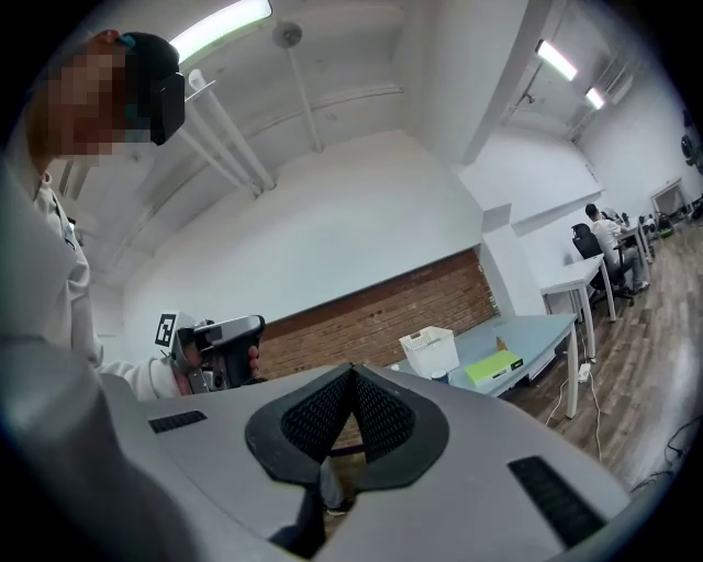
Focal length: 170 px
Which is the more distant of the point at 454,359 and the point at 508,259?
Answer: Depth comparison of the point at 454,359 and the point at 508,259: the farther is the point at 508,259.
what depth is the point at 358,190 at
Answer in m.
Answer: The z-distance from the camera to the point at 358,190 is 1.52m.
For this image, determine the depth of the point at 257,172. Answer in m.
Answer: The distance between the lens and the point at 257,172 is 1.33m.
